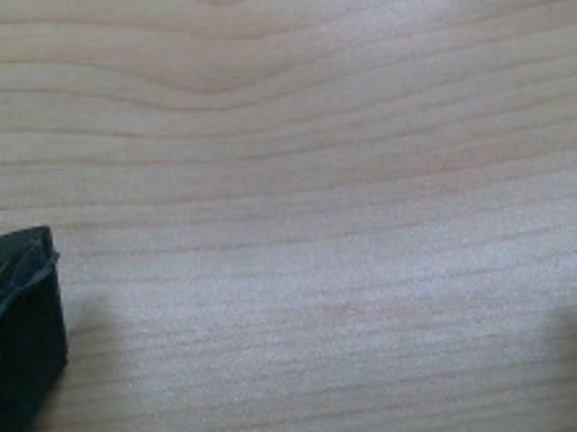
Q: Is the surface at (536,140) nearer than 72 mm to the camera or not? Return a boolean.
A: false
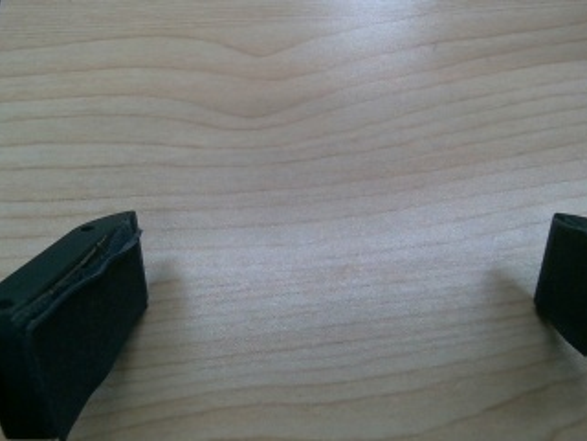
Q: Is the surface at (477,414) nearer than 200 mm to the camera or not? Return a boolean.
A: true
